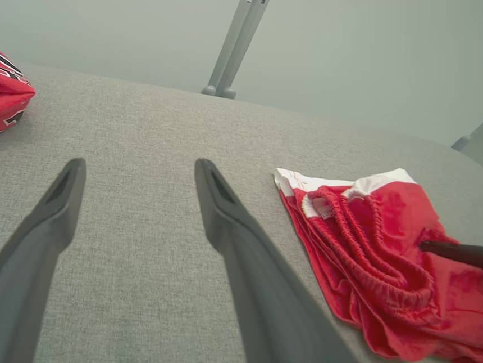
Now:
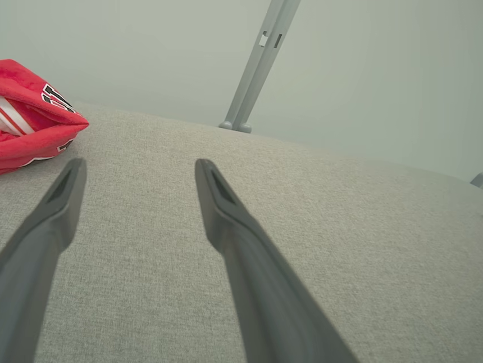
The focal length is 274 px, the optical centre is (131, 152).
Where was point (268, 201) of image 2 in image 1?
[242, 175]
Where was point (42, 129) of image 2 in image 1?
out of view
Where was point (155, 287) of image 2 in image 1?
[107, 278]
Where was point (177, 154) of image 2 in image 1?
[146, 124]
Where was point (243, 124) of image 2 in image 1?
[227, 88]
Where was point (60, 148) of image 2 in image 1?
[7, 121]
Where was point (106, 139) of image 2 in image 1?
[67, 109]
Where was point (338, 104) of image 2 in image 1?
[326, 66]
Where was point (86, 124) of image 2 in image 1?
[31, 93]
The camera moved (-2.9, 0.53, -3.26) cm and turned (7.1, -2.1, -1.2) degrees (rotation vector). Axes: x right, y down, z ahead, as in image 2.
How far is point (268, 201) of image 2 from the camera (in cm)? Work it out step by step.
Match in image 1: (242, 175)
Lens distortion: small
Without the rotation = (242, 175) rotated by (-7.1, 2.1, 1.2) degrees = (255, 213)
Disparity in x = 255 - 268 = -13 px
Pixels from centre = 255 - 131 = 124 px
Depth = (focal length · move right - pixels from centre · move ahead) / disparity = (274 · (-2.9) - 124 · (-3.26)) / (-13) = (-794.6 - (-404.24)) / (-13) = -390.36 / (-13) = 30.0 cm
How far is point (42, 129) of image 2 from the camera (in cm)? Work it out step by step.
Match in image 1: out of view, so can't triangulate
Depth by eye ≈ 26.5 cm
